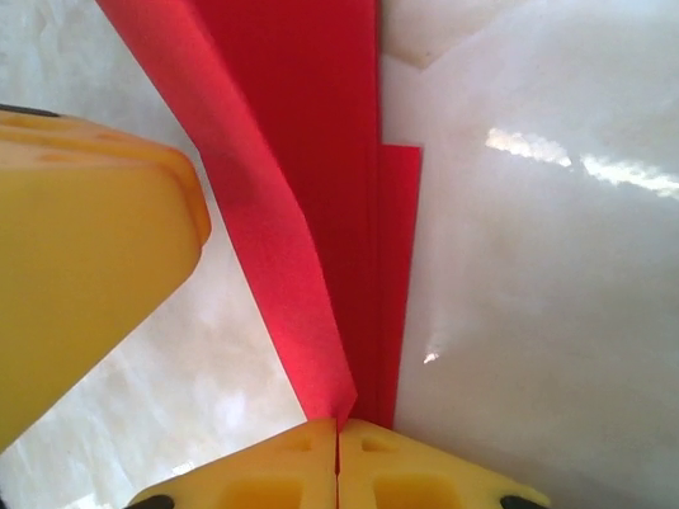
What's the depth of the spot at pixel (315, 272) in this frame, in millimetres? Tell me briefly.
The depth of the spot at pixel (315, 272) is 88 millimeters.
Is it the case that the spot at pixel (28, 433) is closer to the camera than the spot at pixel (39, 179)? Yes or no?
no
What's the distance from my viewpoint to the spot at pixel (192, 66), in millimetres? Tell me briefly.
The estimated depth of the spot at pixel (192, 66) from the camera is 92 millimeters.
